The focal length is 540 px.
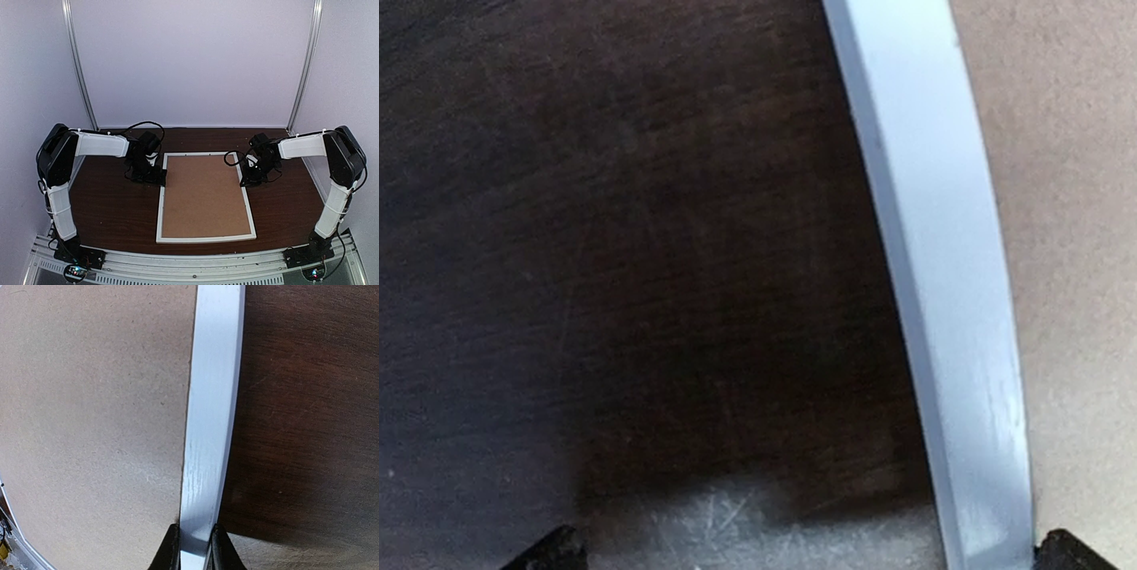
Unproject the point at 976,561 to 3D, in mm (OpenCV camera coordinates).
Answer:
(46, 60, 99)

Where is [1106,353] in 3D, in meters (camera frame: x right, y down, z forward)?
(0.069, 0.014, 0.092)

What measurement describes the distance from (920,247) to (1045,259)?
0.080 feet

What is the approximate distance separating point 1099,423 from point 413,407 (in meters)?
0.14

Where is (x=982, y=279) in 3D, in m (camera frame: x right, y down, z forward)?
(0.039, -0.001, 0.088)

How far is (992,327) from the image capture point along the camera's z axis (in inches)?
3.54

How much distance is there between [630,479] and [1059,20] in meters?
0.12

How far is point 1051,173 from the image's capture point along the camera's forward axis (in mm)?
84

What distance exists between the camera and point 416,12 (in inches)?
3.08

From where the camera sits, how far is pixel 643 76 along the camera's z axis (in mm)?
83

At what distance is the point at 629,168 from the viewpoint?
8.6cm

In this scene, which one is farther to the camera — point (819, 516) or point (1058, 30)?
point (819, 516)

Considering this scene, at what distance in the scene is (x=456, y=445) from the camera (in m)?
0.10

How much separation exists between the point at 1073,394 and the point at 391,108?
143 millimetres

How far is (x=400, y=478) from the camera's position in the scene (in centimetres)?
9.7

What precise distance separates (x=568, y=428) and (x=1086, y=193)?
10.6 centimetres

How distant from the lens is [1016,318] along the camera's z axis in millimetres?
90

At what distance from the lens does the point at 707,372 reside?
0.307ft

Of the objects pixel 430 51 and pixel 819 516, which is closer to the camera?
pixel 430 51
